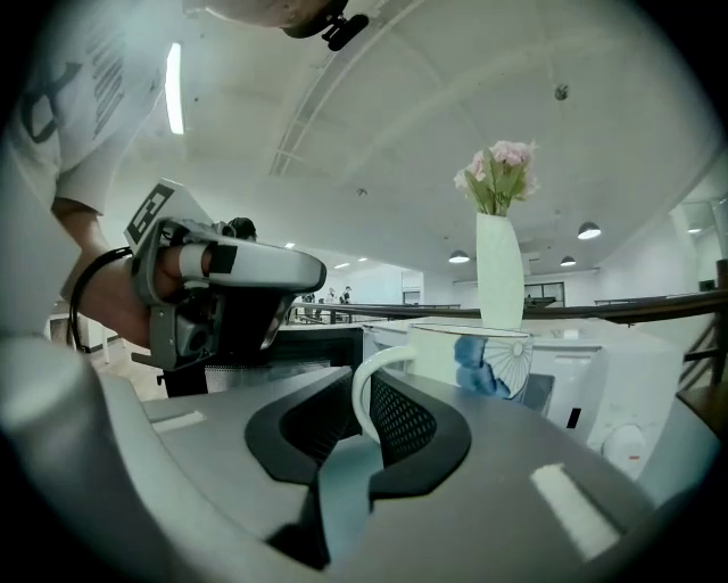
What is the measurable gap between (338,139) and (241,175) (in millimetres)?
1820

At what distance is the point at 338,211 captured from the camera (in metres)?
3.504

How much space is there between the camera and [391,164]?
275.0 centimetres

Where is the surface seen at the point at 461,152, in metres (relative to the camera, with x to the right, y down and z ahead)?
(1.652, -2.284, 2.306)

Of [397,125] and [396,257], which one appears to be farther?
[396,257]

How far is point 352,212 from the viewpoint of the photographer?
365.7cm

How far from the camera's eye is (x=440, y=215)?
407.6 cm

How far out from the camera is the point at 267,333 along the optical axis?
155 millimetres

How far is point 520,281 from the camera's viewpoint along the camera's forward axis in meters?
0.204

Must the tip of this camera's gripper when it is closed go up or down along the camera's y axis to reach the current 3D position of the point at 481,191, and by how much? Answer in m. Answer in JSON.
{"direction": "up", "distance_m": 0.204}

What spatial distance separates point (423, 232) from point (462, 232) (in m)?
1.208

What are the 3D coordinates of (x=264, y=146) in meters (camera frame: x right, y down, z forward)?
(-1.599, -2.186, 2.053)

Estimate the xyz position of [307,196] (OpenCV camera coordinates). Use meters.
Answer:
(-1.143, -1.739, 3.096)

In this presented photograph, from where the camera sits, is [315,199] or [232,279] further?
[315,199]

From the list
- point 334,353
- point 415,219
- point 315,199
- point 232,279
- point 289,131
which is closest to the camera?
point 232,279

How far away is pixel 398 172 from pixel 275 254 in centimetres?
358.7

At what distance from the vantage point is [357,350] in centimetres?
31.1

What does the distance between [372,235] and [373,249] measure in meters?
0.377

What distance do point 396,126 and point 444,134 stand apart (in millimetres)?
774

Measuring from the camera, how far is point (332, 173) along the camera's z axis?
296.6cm

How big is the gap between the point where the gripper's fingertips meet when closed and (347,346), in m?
0.205

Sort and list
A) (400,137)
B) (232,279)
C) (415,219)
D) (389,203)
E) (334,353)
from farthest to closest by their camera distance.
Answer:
(415,219), (389,203), (400,137), (334,353), (232,279)

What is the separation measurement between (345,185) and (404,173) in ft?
3.994

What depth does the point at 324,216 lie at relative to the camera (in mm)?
3402

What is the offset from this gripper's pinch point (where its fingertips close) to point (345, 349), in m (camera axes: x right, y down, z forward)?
(-0.030, 0.064, 0.192)

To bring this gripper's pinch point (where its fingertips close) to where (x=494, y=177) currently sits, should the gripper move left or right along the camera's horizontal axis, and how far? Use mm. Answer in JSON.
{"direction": "right", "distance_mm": 200}

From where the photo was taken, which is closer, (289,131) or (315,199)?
(289,131)
